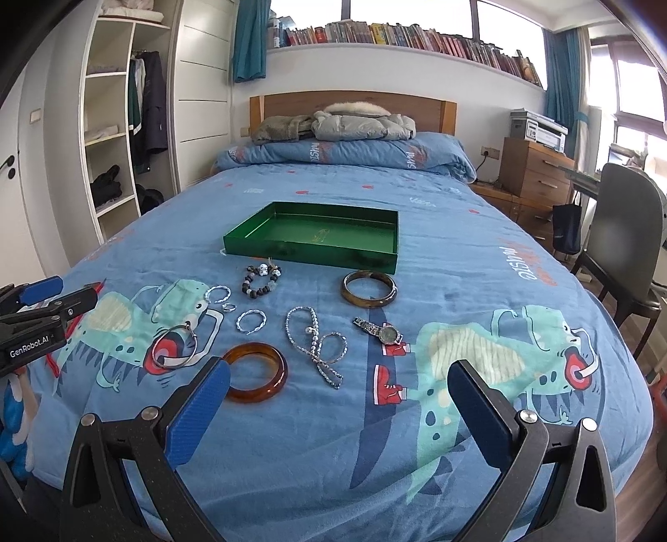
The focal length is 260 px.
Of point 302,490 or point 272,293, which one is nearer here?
point 302,490

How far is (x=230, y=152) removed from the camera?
1327mm

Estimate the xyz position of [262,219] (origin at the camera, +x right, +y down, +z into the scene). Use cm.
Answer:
(-17.3, -14.5, 54.6)

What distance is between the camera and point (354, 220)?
1.859 ft

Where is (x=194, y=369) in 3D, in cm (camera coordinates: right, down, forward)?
(-16.4, 9.6, 24.5)

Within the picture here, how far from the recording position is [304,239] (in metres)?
0.48

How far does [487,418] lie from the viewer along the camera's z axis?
66 millimetres

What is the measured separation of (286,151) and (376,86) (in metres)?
0.90

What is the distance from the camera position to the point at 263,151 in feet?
4.36

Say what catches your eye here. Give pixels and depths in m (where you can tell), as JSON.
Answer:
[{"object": "amber bangle", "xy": [255, 372]}, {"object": "watch", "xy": [380, 330], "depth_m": 0.289}, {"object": "silver chain", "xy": [316, 345]}, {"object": "bead bracelet", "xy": [261, 280]}, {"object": "brown bangle", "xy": [369, 288]}, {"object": "chair", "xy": [621, 233]}]

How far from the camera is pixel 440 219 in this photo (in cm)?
62.5

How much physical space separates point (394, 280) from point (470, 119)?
1.90 m

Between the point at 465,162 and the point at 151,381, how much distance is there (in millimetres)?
1625

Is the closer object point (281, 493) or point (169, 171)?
point (281, 493)

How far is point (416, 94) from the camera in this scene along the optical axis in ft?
4.75

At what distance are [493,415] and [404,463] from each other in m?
0.15

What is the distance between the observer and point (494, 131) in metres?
1.48

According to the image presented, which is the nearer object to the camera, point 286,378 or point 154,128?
point 286,378
